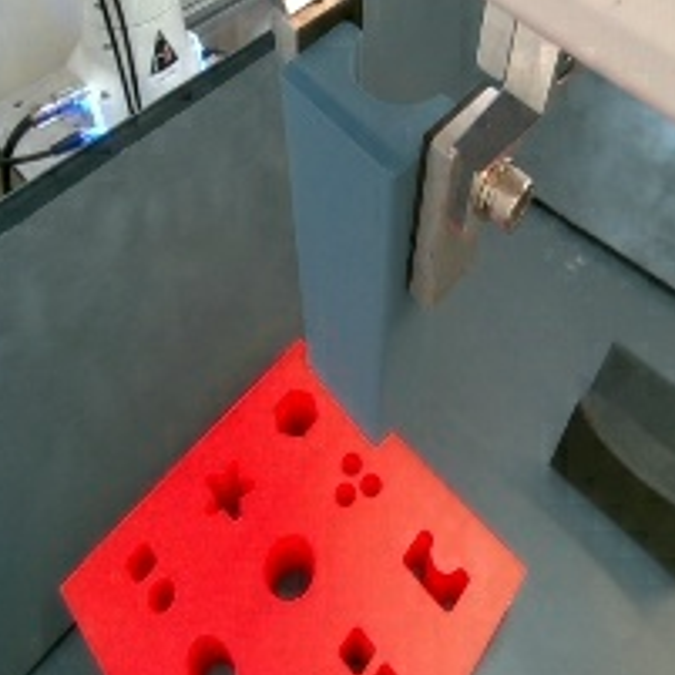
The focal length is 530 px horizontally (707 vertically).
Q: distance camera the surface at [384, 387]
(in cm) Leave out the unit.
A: 16.8
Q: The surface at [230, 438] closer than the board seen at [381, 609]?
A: No
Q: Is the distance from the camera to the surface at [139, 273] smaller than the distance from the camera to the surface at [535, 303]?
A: Yes
